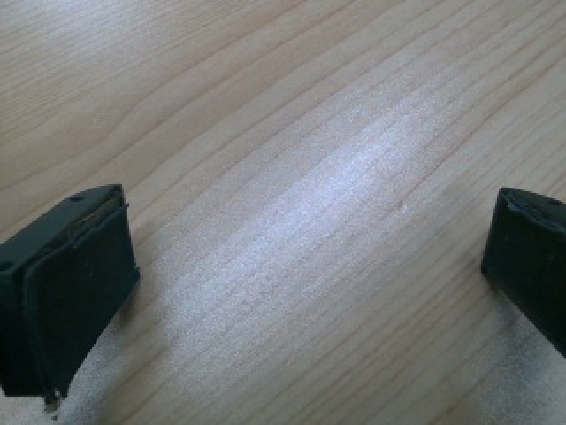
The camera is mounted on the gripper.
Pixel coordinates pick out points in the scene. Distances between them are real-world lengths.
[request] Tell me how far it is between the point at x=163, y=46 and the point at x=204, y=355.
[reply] around 10 cm
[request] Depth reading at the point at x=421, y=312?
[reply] around 10 cm
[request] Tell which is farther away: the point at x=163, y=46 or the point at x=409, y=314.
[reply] the point at x=163, y=46
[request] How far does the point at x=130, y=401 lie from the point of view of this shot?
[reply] around 9 cm
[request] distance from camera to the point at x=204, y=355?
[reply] around 9 cm
